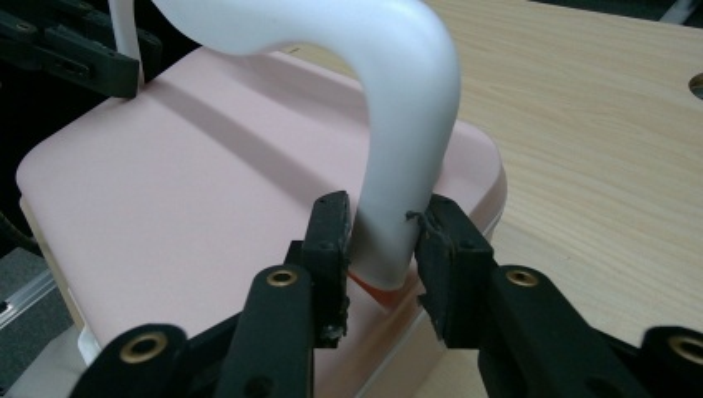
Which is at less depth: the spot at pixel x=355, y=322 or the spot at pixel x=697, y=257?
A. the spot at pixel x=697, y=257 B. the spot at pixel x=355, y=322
B.

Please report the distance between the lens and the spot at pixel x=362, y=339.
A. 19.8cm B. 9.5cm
B.

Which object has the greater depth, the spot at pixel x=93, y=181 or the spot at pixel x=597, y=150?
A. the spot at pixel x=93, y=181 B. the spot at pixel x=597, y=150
B.

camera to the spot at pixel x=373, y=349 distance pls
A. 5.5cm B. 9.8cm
B.

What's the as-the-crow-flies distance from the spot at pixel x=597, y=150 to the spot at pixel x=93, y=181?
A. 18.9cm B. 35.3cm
B.

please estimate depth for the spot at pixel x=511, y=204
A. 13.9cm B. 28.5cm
B.

